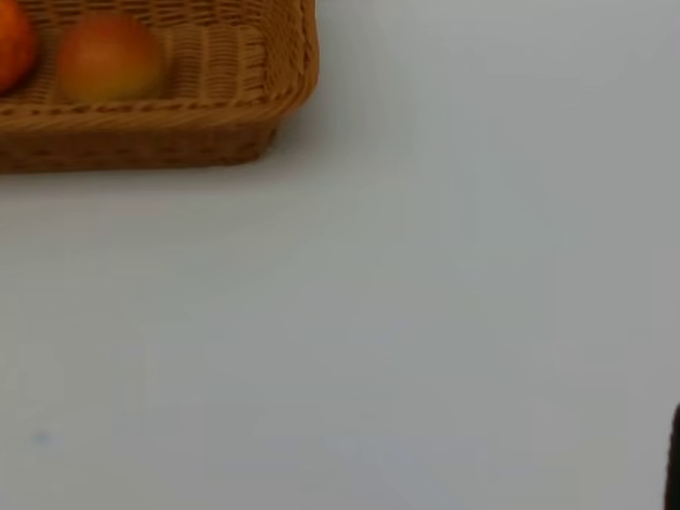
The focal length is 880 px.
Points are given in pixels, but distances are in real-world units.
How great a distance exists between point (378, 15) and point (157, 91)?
18.3cm

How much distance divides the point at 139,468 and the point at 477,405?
0.511 ft

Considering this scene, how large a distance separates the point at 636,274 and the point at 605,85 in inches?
6.13

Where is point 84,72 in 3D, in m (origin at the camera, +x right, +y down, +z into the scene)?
(-0.147, -0.105, 0.501)

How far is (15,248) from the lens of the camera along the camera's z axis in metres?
0.478

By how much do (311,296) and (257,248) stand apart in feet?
0.148

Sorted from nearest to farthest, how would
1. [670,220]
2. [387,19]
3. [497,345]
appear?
[497,345], [670,220], [387,19]

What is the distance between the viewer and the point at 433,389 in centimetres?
42.1

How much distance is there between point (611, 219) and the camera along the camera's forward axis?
0.493 m

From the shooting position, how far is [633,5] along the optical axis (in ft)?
2.058

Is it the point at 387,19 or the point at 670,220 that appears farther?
the point at 387,19

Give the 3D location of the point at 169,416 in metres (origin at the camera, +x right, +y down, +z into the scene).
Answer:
(-0.079, 0.075, 0.410)

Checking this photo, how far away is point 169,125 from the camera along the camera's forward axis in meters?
0.458

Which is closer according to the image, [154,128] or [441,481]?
[441,481]

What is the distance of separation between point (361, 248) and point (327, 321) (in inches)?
2.07

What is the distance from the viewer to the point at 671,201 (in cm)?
50.1

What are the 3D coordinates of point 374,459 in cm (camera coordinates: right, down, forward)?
(1.5, 9.1, 39.7)

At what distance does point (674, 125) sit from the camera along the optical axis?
544mm

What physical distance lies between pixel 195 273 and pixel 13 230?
0.359 ft

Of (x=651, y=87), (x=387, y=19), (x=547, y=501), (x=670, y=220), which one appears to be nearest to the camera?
(x=547, y=501)

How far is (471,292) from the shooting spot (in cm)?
45.9

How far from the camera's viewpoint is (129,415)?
410mm

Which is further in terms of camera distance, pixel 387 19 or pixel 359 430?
pixel 387 19
